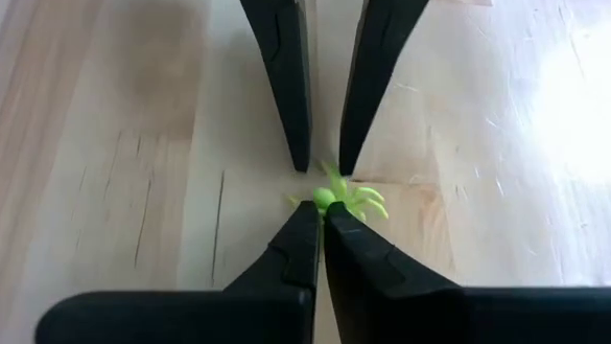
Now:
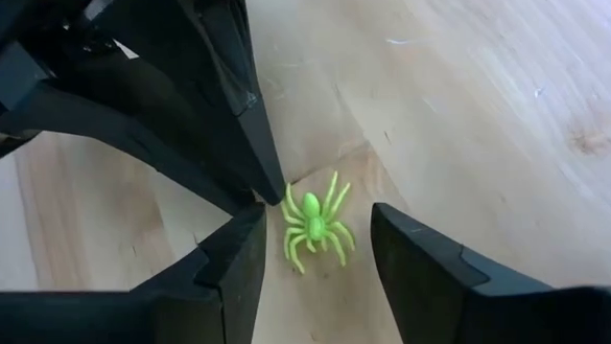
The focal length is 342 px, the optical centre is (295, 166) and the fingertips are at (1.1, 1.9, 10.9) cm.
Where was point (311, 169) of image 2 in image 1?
[379, 179]
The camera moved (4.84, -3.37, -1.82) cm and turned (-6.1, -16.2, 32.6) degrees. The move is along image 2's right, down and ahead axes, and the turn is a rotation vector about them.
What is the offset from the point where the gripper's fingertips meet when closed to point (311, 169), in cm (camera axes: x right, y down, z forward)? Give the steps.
Same point in image 1: (379, 179)
Lens distortion: small
Without the rotation = (379, 179) rotated by (6.1, 16.2, -32.6) degrees = (470, 61)
Disparity in x = 470 − 311 = 159 px
Pixels from centre = 470 − 295 = 175 px
Depth = (focal length × move right − pixels from centre × move ahead) / disparity = (342 × 4.84 − 175 × (-1.82)) / 159 = (1655.28 − (-318.5)) / 159 = 1973.78 / 159 = 12.4 cm
Right of the camera = (x − centre x) × depth / focal length = (311 − 295) × 12.4 / 342 = 0.6 cm
Down from the camera = (y − centre y) × depth / focal length = (169 − 166) × 12.4 / 342 = 0.1 cm
Offset = (right, down, depth) − fingertips = (0.6, 0.1, 12.4) − (1.1, 1.9, 10.9) = (-0.5, -1.8, 1.5) cm
If I closed now, would that point be between the fingertips? no
